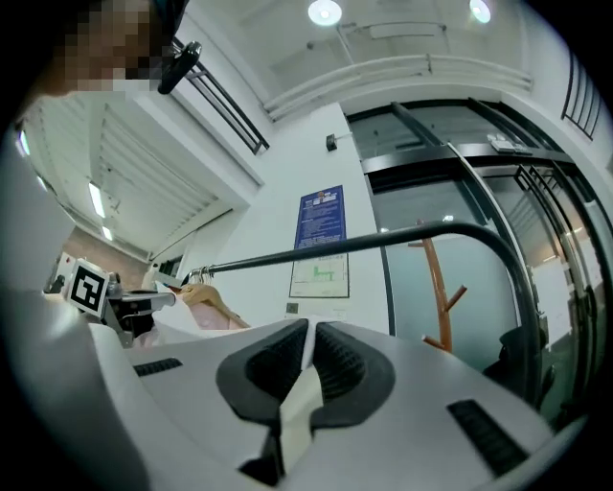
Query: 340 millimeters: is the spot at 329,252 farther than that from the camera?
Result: no
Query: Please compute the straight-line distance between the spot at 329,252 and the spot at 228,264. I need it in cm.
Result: 31 centimeters
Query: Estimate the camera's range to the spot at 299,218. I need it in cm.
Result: 90 centimeters
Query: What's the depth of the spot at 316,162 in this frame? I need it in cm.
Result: 113 centimeters
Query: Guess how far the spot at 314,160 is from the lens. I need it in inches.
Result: 46 inches
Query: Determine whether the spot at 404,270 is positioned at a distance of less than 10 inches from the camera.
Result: no
